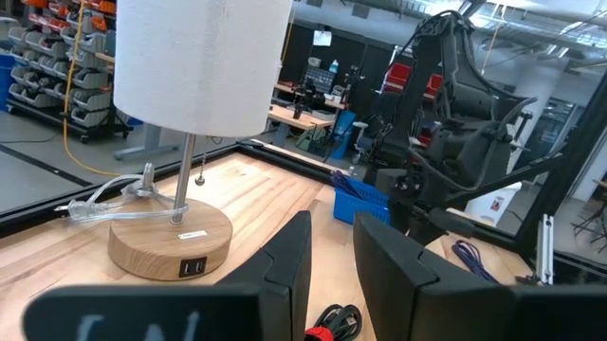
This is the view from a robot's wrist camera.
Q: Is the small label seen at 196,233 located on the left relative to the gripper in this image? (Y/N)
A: Y
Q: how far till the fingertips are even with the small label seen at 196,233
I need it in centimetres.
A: Around 22.5 cm to go.
